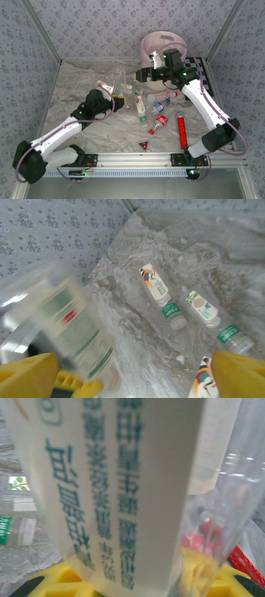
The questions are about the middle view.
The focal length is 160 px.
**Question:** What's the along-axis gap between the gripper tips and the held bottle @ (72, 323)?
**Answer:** 0.051 m.

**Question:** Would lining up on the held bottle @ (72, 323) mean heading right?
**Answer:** No.

